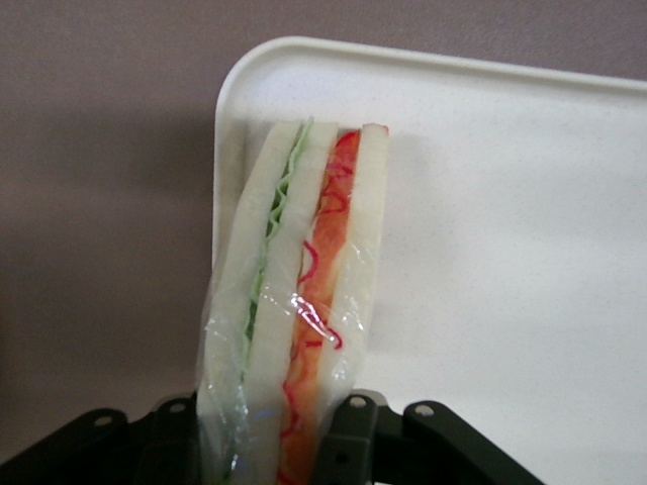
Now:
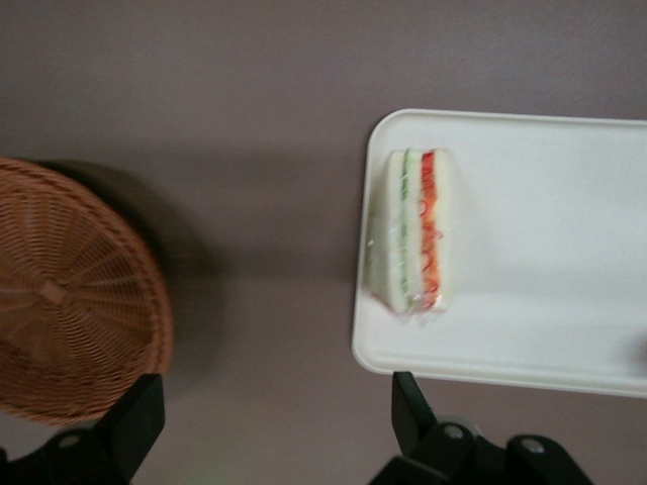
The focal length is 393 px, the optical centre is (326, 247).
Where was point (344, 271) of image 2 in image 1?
[190, 344]
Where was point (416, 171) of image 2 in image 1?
[312, 170]
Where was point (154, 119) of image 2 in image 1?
out of view
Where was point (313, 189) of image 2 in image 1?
[123, 191]
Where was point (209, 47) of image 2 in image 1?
out of view
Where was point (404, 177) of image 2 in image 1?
[284, 181]
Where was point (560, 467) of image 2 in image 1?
on the gripper
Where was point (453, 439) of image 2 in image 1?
on the gripper
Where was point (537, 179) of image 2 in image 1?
[550, 201]
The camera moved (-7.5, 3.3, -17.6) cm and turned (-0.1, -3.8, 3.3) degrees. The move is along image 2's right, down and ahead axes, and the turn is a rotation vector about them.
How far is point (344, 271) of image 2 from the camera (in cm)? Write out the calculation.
Match in image 1: (190, 344)
Lens distortion: small
With the camera's turn undone = (190, 344) rotated by (0.1, 3.8, -3.3) degrees = (224, 348)
Shift in x = 224 - 344 = -120 px
Pixels from centre = 224 - 326 = -102 px
Depth = (focal length * move right - pixels from centre * move ahead) / shift = (393 * (-7.5) - (-102) * (-17.6)) / (-120) = (-2947.5 - 1795.2) / (-120) = -4742.7 / (-120) = 39.5 cm
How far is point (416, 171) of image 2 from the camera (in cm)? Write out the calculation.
Match in image 1: (312, 170)
Lens distortion: small
With the camera's turn undone = (312, 170) rotated by (0.1, 3.8, -3.3) degrees = (334, 170)
Shift in x = 334 - 416 = -82 px
Pixels from centre = 334 - 326 = 8 px
Depth = (focal length * move right - pixels from centre * move ahead) / shift = (393 * (-7.5) - 8 * (-17.6)) / (-82) = (-2947.5 - (-140.8)) / (-82) = -2806.7 / (-82) = 34.2 cm
